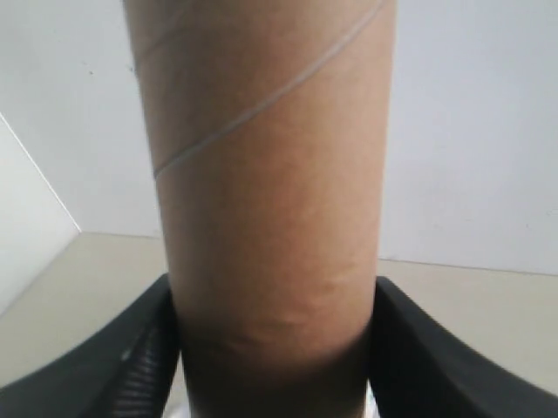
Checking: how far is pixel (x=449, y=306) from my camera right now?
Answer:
Pixel (x=449, y=306) is at a depth of 681 millimetres.
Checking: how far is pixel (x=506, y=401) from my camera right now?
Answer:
Pixel (x=506, y=401) is at a depth of 66 millimetres.
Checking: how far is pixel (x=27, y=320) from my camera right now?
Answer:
Pixel (x=27, y=320) is at a depth of 955 millimetres.
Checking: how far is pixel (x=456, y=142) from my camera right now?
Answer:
Pixel (x=456, y=142) is at a depth of 598 millimetres.
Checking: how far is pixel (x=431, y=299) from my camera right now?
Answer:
Pixel (x=431, y=299) is at a depth of 701 millimetres.
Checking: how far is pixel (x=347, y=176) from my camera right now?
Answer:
Pixel (x=347, y=176) is at a depth of 80 millimetres.
